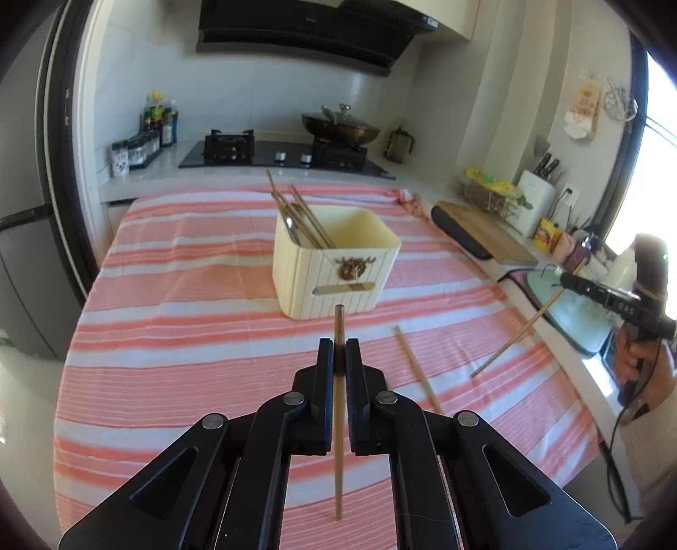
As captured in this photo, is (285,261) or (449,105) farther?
(449,105)

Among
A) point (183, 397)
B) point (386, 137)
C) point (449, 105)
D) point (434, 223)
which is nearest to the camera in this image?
point (183, 397)

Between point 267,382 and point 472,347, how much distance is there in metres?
0.34

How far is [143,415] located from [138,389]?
0.04 metres

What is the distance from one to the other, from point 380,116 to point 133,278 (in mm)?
1308

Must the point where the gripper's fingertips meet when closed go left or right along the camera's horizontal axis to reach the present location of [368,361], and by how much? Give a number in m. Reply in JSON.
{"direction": "right", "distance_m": 0.045}

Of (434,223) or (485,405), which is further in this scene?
(434,223)

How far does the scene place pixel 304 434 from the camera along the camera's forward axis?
0.211 feet

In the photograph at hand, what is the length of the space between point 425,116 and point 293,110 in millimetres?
630

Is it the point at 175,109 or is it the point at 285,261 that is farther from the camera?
the point at 175,109

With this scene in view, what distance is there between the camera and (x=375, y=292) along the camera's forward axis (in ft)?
1.29

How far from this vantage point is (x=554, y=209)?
2.536ft

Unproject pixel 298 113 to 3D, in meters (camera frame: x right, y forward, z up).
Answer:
(-0.179, 1.043, 0.787)

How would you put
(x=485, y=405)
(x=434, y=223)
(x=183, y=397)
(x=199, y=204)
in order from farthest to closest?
(x=434, y=223)
(x=199, y=204)
(x=485, y=405)
(x=183, y=397)

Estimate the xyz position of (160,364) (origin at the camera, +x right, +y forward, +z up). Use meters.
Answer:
(-0.220, 0.261, -0.106)

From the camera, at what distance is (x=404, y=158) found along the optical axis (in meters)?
1.21

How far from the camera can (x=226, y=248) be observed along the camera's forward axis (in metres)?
0.46

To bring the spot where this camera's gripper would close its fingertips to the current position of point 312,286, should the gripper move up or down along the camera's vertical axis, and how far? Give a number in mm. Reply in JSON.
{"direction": "up", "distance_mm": 26}

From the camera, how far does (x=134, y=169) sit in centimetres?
58.2

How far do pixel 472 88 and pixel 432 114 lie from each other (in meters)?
0.27

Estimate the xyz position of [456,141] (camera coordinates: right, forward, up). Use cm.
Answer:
(49.6, 88.8, 57.0)

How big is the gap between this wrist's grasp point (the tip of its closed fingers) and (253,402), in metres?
0.19

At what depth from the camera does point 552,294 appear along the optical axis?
477 millimetres

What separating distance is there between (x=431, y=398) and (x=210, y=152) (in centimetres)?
92.8

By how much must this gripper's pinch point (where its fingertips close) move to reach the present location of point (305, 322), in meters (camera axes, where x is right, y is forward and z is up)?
(-0.045, 0.244, -0.027)

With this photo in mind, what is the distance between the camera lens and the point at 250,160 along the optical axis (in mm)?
754

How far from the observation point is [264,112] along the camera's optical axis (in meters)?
0.99
